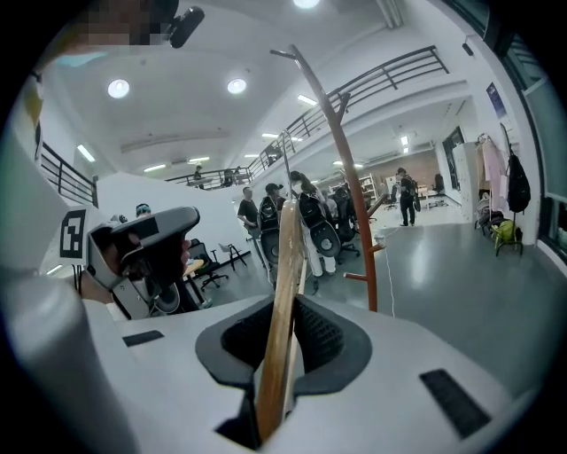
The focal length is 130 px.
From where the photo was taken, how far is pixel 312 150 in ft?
11.411

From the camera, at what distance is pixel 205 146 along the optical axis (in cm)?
600.1

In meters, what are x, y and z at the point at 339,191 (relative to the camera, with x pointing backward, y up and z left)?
(-2.023, 0.579, -0.840)

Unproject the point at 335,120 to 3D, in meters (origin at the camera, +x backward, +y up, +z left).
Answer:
(-0.312, 0.310, -0.138)

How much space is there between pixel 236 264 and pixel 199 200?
7.541 feet

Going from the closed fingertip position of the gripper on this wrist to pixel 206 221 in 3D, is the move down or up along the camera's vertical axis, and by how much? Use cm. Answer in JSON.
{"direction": "up", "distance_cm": 26.9}

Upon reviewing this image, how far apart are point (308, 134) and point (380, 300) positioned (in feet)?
14.200

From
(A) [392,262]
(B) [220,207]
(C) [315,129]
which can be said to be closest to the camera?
(A) [392,262]

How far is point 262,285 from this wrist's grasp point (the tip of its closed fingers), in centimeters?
242.7

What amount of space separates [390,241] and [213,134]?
26.412 ft

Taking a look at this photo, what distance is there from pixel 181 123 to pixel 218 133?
1.856 meters

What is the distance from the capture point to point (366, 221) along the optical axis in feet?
1.174

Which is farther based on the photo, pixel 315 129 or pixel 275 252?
pixel 315 129

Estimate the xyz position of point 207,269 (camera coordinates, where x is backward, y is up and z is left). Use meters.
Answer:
(-2.584, -0.882, 1.712)

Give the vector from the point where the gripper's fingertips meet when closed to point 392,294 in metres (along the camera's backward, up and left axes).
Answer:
(-1.013, -0.654, -1.130)

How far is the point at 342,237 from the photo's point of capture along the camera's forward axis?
7.080ft

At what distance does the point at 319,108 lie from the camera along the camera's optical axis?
3129mm

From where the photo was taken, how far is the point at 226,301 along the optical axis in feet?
6.474

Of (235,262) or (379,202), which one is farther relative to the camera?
(235,262)

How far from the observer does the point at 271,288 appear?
211.0 cm

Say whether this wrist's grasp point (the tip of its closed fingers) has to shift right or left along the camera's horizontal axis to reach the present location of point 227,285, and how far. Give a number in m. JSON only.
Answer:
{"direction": "left", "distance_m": 1.270}

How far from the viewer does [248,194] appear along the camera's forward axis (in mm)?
2639

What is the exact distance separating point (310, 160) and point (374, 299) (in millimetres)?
4385

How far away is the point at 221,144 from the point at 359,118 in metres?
6.994

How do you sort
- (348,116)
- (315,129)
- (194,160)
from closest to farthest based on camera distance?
(348,116) < (315,129) < (194,160)

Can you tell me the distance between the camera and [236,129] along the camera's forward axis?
5.533 m
